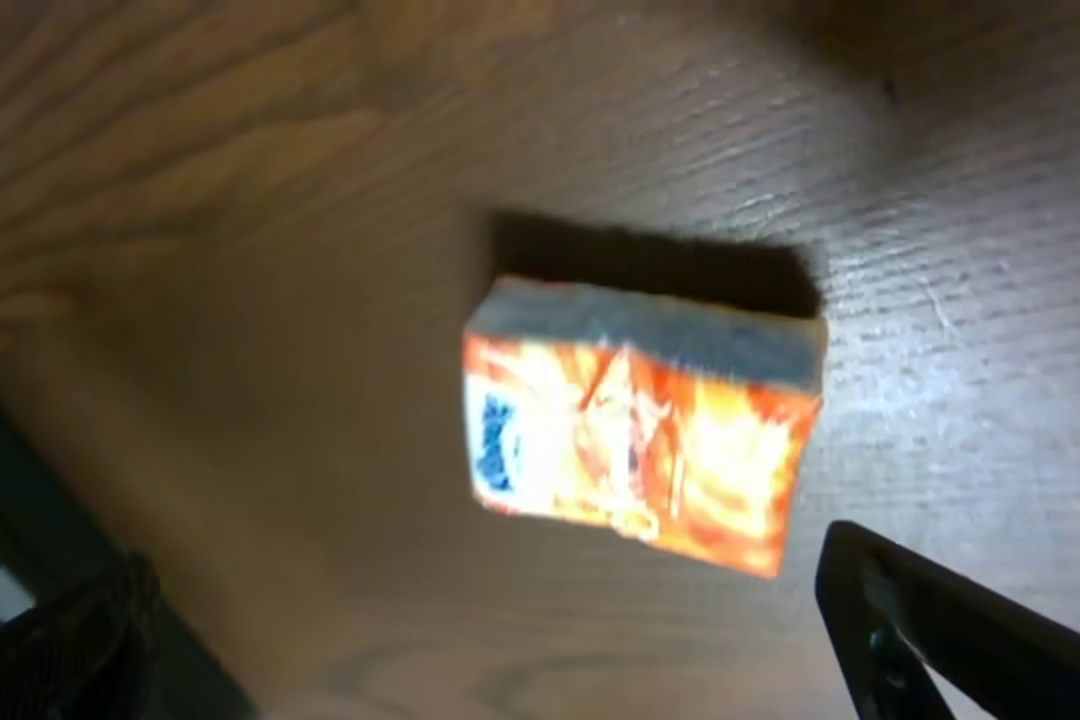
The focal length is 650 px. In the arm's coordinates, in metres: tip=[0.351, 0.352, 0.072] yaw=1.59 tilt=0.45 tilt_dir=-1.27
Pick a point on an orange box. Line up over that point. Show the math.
Orange box: at (645, 447)
Spot straight below the gripper: (578, 411)
Gap right in the picture ≈ 0.014 m
Gap up in the picture ≈ -0.005 m
Picture right, in the arm's axes = (cos(yaw), sin(yaw)) = (cos(1.59), sin(1.59)) = (-0.019, 1.000)
Picture up, in the arm's axes = (-sin(yaw), cos(yaw)) = (-1.000, -0.019)
Move = gap right * picture right + gap up * picture up = 0.014 * (-0.019, 1.000) + (-0.005) * (-1.000, -0.019) = (0.005, 0.014) m
New position = tip + move = (0.351, 0.352) + (0.005, 0.014) = (0.356, 0.366) m
Distance to move = sqrt(0.005^2 + 0.014^2) = 0.015 m
Lined up already (within 0.02 m)? 0.015 < 0.02, so yes
